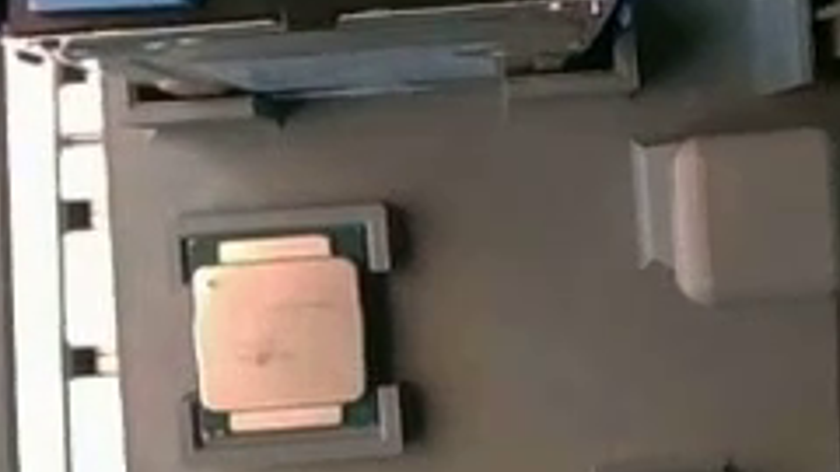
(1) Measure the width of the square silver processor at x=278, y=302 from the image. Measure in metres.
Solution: 0.043 metres.
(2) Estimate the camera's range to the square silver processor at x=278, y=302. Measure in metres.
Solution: 0.353 metres.
